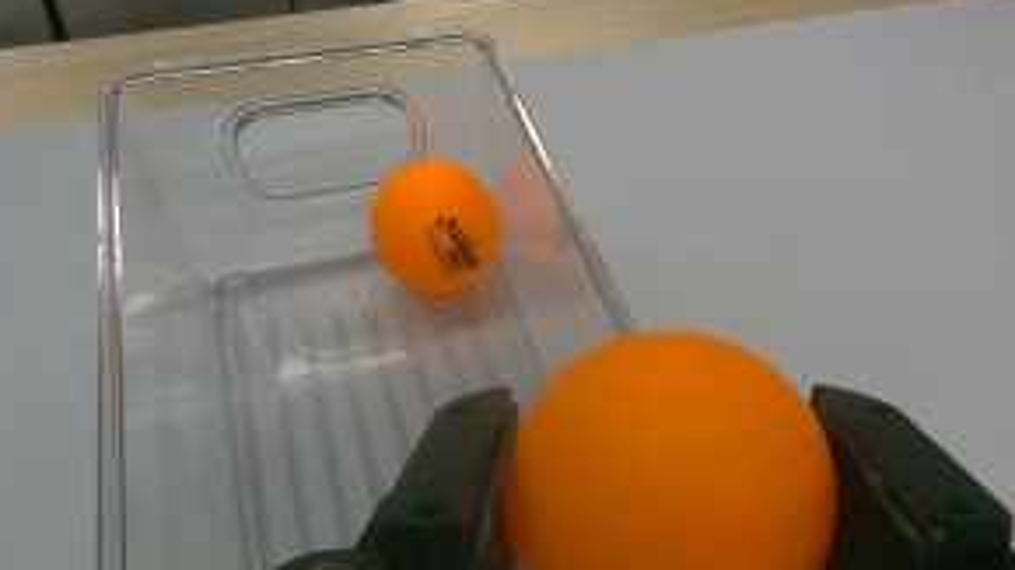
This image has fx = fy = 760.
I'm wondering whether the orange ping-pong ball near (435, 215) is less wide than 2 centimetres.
No
